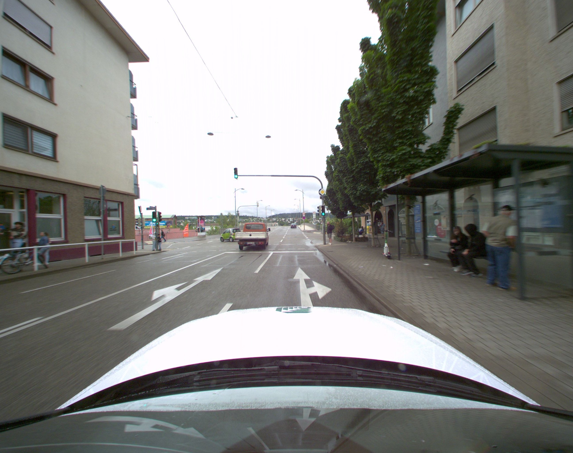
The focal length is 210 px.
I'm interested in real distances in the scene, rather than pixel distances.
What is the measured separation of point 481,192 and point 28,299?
650 inches

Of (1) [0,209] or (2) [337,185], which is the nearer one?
(1) [0,209]

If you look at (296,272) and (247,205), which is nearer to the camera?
(296,272)

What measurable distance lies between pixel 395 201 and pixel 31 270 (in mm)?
15971

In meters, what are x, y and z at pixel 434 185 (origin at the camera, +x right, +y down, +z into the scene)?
(4.61, -1.25, 6.89)

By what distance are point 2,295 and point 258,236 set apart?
33.1 ft

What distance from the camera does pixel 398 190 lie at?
8.31 meters

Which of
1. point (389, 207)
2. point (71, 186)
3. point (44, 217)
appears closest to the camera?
point (44, 217)

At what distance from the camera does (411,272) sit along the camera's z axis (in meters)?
6.12

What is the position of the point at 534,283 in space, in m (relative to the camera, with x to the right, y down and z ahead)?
(5.28, 1.24, 4.64)

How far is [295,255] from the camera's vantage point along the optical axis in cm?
1157

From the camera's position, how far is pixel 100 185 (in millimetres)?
14315

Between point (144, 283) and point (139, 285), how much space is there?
0.14m

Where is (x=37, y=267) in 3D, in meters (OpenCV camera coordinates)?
(-10.64, 1.75, 9.04)

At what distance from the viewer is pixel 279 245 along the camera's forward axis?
58.7ft

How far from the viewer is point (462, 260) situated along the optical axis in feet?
19.0

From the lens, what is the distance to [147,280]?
6.42m

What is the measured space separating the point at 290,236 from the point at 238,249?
16821 millimetres

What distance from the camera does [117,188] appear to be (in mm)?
15798

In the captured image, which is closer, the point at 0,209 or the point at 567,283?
the point at 567,283

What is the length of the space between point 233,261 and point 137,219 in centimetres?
1687

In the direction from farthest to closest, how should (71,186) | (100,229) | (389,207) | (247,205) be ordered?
1. (247,205)
2. (389,207)
3. (100,229)
4. (71,186)

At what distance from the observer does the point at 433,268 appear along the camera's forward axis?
21.7ft
